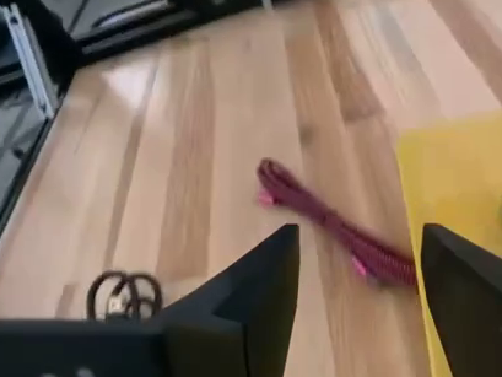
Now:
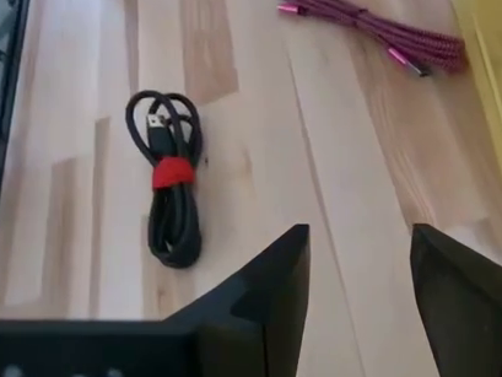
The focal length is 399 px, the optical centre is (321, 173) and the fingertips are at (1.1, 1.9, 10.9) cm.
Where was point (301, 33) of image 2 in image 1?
[275, 220]
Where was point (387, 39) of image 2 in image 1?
[351, 246]
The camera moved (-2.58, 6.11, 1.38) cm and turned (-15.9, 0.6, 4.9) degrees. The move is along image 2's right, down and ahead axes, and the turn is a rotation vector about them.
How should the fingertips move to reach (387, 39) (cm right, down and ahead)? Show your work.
Same point in image 1: (351, 246)
Lens distortion: small
With the camera's turn undone = (351, 246) rotated by (15.9, -0.6, -4.9) degrees = (348, 132)
Parallax in y = 132 - 39 = 93 px
Pixels from centre = 132 - 173 = -41 px
Depth = (focal length × move down - pixels from centre × move ahead) / parallax = (399 × 6.11 - (-41) × 1.38) / 93 = (2437.89 - (-56.58)) / 93 = 2494.47 / 93 = 26.8 cm
Right of the camera = (x - centre x) × depth / focal length = (387 - 321) × 26.8 / 399 = 4.4 cm
Down from the camera = (y - centre y) × depth / focal length = (39 - 173) × 26.8 / 399 = -9.0 cm
From the fingertips = (right, down, depth) - fingertips = (4.4, -9.0, 26.8) - (1.1, 1.9, 10.9) = (3.3, -10.9, 15.9) cm
Is that point where the fingertips would close? no
